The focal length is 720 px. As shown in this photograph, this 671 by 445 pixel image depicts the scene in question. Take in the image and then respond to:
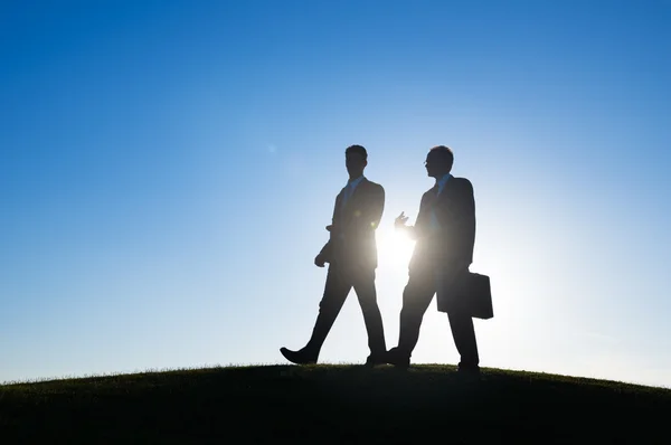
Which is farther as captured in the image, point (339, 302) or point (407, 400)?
point (339, 302)

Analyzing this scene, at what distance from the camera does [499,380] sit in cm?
1253

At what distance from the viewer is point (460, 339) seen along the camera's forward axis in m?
12.4

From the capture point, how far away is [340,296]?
14.2 m

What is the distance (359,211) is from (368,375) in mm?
3171

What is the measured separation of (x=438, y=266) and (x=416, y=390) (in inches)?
89.9

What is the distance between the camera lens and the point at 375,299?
539 inches

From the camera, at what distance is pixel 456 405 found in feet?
35.6

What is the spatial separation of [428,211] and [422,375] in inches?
113

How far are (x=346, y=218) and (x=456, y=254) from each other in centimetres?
254

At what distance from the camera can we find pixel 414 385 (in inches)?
464

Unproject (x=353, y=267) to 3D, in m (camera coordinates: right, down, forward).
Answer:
(0.35, 0.86, 13.70)

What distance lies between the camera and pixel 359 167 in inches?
556

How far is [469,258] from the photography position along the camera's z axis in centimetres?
1244

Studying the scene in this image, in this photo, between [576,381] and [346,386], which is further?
[576,381]

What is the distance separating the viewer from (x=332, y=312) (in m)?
14.2

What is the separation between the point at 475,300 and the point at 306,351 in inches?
150

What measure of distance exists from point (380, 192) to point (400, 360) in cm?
319

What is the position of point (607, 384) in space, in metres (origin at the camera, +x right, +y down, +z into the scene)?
(5.55, 3.29, 14.65)

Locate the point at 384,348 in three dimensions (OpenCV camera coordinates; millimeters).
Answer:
(919, 2376, 13586)

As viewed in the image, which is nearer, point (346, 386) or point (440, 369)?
point (346, 386)
